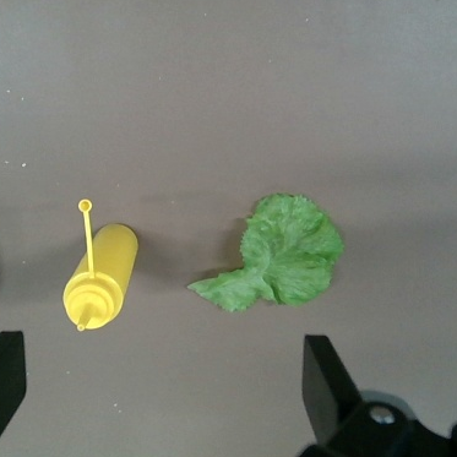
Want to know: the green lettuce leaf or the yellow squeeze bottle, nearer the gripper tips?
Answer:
yellow squeeze bottle
